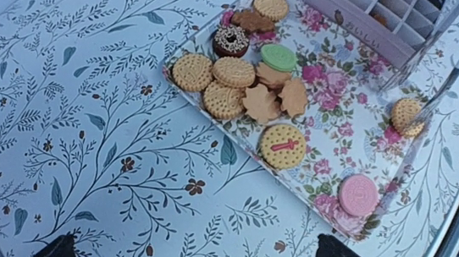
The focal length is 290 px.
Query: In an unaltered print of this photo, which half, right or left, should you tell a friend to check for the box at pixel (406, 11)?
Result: right
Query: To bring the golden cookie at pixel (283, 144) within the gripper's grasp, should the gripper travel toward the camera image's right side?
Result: yes
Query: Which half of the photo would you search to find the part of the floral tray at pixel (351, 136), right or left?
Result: right
